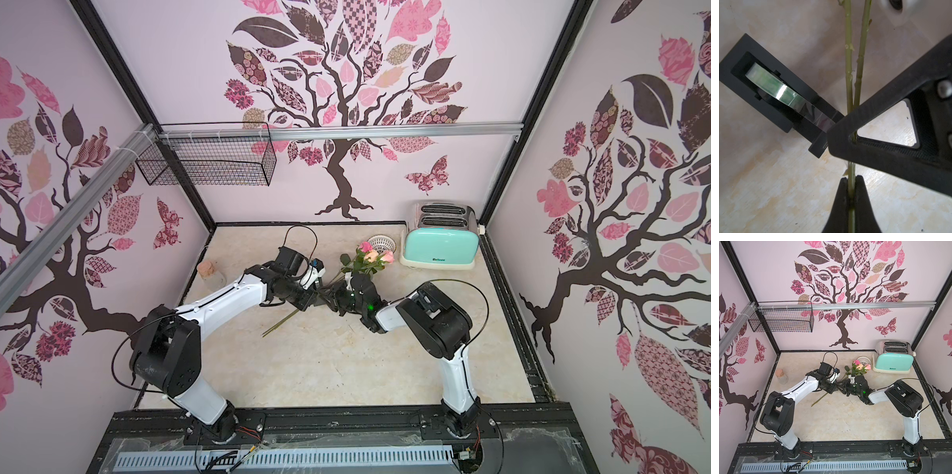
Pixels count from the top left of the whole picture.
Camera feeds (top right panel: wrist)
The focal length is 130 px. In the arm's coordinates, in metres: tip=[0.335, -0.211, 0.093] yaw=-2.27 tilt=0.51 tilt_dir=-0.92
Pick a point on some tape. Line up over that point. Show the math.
Tape: at (770, 84)
Spot straight below the gripper: (841, 154)
Offset right in the picture ≈ -0.060 m
Offset up in the picture ≈ 0.071 m
Picture right, in the arm's axes = (cos(yaw), sin(yaw)) = (cos(-2.27), sin(-2.27)) = (-0.644, -0.765)
Picture up, in the arm's axes = (-sin(yaw), cos(yaw)) = (0.765, -0.644)
Move = offset right × picture right + offset up × picture up = -0.060 × (-0.644, -0.765) + 0.071 × (0.765, -0.644) = (0.093, 0.000) m
Goal = tip + move = (0.335, -0.211) + (0.093, 0.000) = (0.428, -0.211) m
Distance to move = √(0.093² + 0.000²) = 0.093 m
Lined up before the move (within 0.02 m)? 0.093 ≥ 0.02, so no
